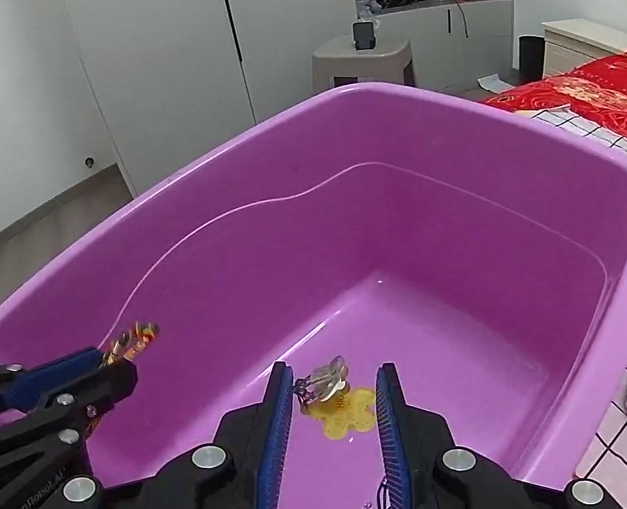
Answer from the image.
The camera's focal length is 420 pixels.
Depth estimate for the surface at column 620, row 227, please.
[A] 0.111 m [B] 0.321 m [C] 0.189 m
[C]

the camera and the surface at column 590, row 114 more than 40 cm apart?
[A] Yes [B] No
[A]

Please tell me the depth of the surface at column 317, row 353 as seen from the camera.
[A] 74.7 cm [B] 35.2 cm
[B]

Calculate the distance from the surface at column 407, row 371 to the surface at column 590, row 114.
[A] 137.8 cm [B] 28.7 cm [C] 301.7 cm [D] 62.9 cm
[D]

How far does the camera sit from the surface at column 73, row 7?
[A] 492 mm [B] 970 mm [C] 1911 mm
[B]

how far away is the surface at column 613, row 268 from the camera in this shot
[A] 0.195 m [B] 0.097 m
[A]

